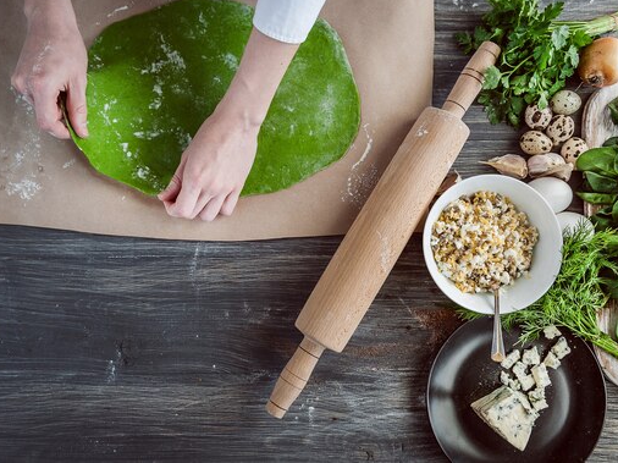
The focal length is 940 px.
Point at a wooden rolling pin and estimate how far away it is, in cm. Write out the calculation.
Location: (380, 232)
Opposite edges: (274, 415), (494, 45)
Span in the image = √((494 - 274)² + (415 - 45)²) = 430 px
True span ≈ 42.9 cm
Distance = focal length · true span / span in the image = 940 · 42.9 / 430 = 93.8 cm
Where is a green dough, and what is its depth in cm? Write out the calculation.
Location: (193, 81)
Opposite edges: (88, 88), (357, 105)
Span in the image = √((357 - 88)² + (105 - 88)²) = 270 px
True span ≈ 28.4 cm
Distance = focal length · true span / span in the image = 940 · 28.4 / 270 = 98.9 cm
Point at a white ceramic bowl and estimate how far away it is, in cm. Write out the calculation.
Location: (540, 252)
Opposite edges: (486, 175), (520, 308)
Span in the image = √((520 - 486)² + (308 - 175)²) = 137 px
True span ≈ 13.9 cm
Distance = focal length · true span / span in the image = 940 · 13.9 / 137 = 95.4 cm
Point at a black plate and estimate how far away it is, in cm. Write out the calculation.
Location: (483, 376)
Opposite edges: (429, 387), (603, 414)
Span in the image = √((603 - 429)² + (414 - 387)²) = 176 px
True span ≈ 18.2 cm
Distance = focal length · true span / span in the image = 940 · 18.2 / 176 = 97.2 cm
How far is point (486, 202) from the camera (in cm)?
95.6
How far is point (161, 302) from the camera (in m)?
0.993
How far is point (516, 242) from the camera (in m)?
0.951
